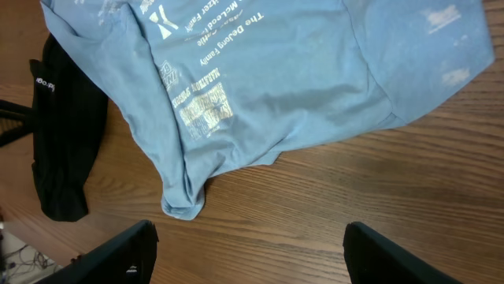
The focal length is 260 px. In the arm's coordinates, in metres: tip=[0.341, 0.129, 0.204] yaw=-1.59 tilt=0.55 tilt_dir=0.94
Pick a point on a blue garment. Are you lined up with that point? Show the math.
Blue garment: pixel (242, 80)
Going straight down, the gripper lands at: (336, 150)
Offset right in the image ≈ -0.121 m
Offset up in the image ≈ 0.083 m
Image right, in the arm's axes = (cos(yaw), sin(yaw)) = (cos(-1.59), sin(-1.59)) = (-0.019, -1.000)
Image up, in the arm's axes = (-sin(yaw), cos(yaw)) = (1.000, -0.019)
Move = offset right × image right + offset up × image up = -0.121 × (-0.019, -1.000) + 0.083 × (1.000, -0.019) = (0.085, 0.119) m
New position = tip + move = (0.341, 0.129) + (0.085, 0.119) = (0.426, 0.248) m
Length of the move = √(0.085² + 0.119²) = 0.146 m
Lined up (within 0.02 m)? 0.146 ≥ 0.02, so no
